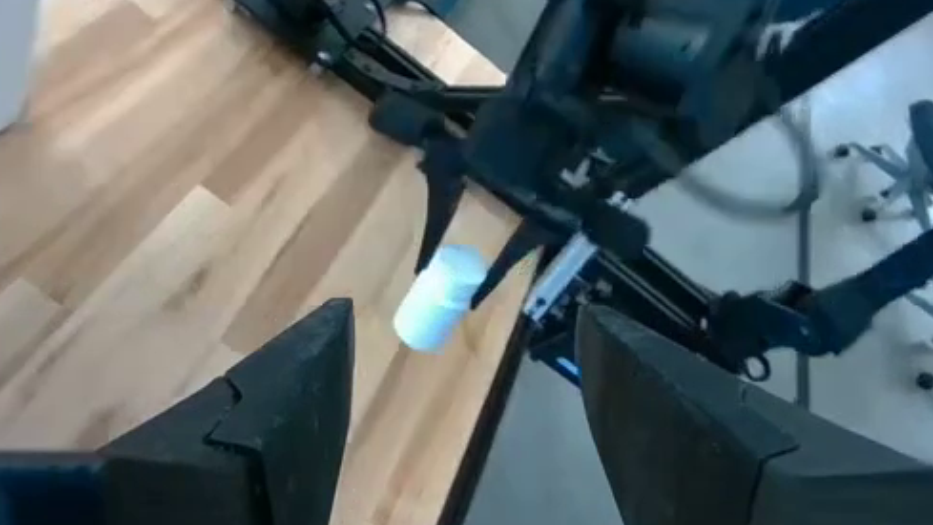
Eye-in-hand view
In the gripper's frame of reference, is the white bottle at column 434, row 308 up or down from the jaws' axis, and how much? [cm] down by 14 centimeters
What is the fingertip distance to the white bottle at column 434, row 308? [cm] approx 31 centimeters
